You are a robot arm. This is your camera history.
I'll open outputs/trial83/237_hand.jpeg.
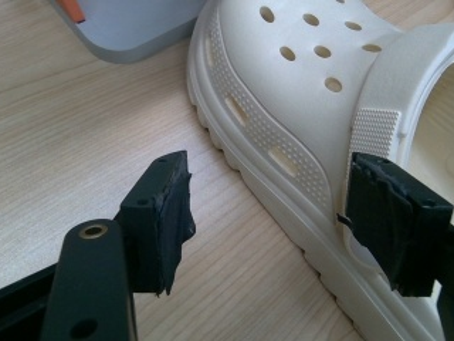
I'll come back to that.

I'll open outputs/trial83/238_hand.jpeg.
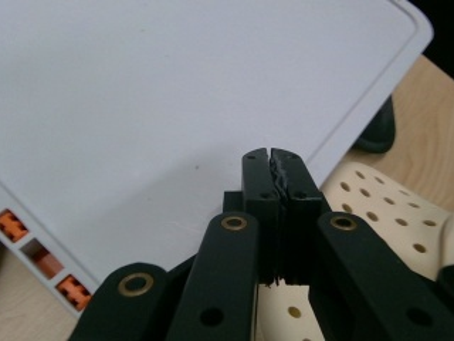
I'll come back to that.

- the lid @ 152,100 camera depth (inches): 4.8
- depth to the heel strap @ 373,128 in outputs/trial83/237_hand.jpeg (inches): 3.9
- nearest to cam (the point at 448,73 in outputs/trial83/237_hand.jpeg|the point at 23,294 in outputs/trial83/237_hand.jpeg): point at 23,294 in outputs/trial83/237_hand.jpeg
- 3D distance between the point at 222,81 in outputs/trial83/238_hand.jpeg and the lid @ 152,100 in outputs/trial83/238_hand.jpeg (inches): 1.2
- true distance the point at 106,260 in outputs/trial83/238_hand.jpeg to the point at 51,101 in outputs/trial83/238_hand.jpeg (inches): 2.4
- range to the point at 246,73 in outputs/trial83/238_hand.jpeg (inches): 5.5
